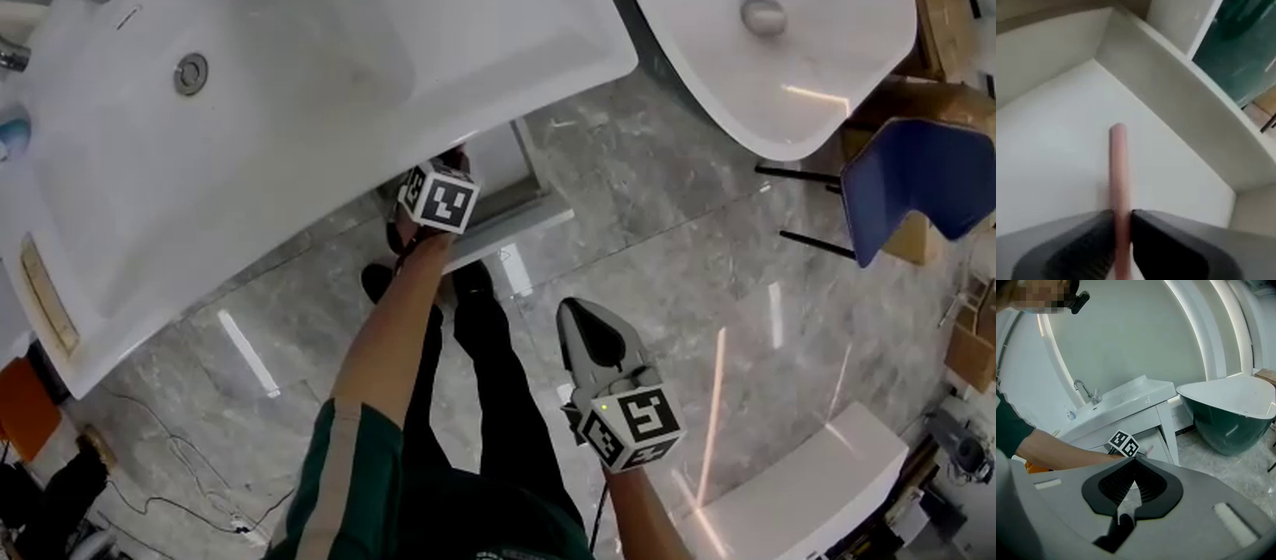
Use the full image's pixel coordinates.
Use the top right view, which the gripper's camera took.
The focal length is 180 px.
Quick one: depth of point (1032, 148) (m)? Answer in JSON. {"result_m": 0.114}
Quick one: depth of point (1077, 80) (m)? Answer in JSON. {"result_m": 0.152}
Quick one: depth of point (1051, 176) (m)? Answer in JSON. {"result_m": 0.113}
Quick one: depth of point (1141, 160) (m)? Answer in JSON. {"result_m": 0.148}
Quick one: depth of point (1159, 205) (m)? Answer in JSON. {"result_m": 0.141}
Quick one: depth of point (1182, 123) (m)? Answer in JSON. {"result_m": 0.164}
